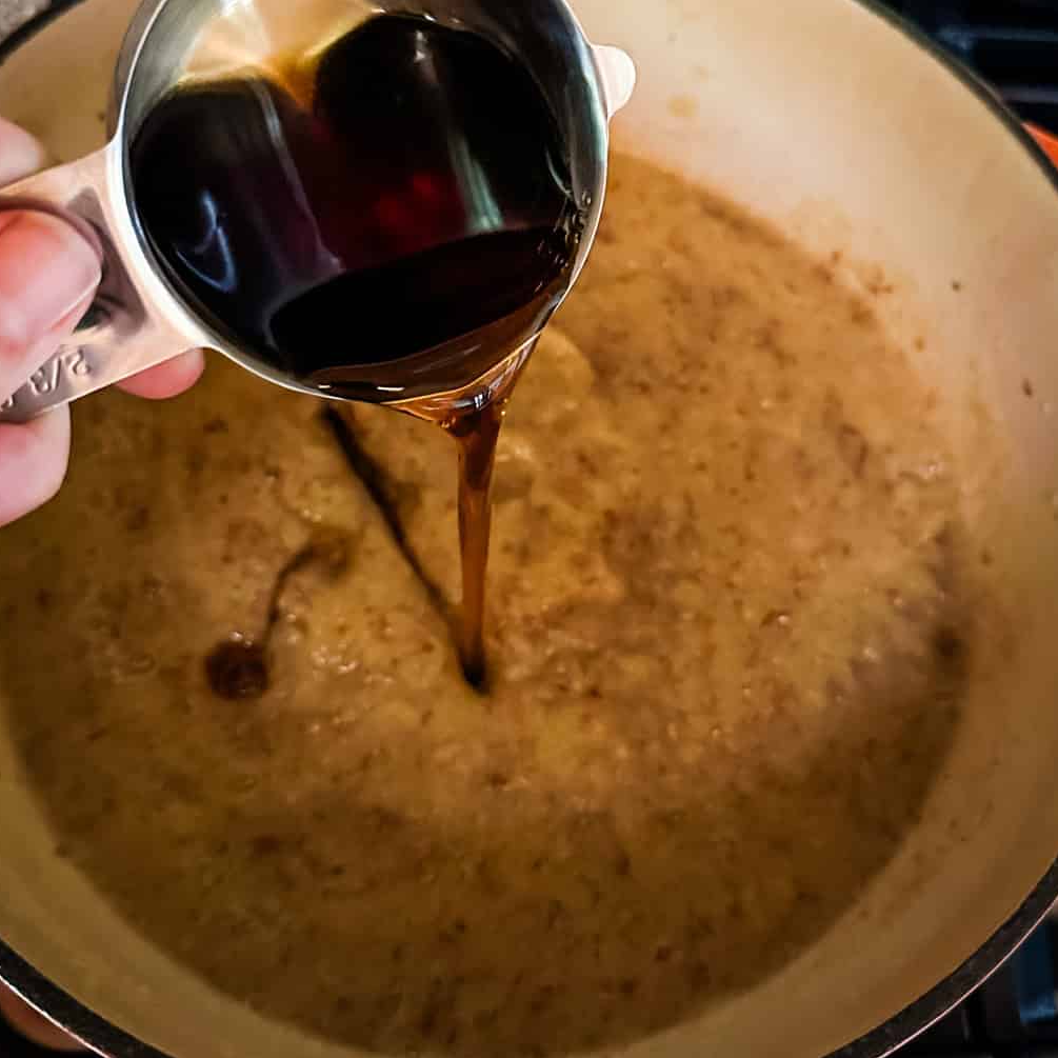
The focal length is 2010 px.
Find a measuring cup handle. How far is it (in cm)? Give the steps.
Location: (113, 303)
Opposite edges: (62, 167), (103, 382)
Span in the image = sqrt((103 - 62)**2 + (382 - 167)**2) = 219 px
Actual span ~ 3.1 cm
Distance = focal length * actual span / span in the image = 2010 * 3.1 / 219 = 28.5 cm
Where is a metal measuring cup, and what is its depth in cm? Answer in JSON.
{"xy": [244, 28], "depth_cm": 30.1}
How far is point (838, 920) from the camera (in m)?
0.336
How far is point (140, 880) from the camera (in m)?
0.329
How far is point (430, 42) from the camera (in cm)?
30.7
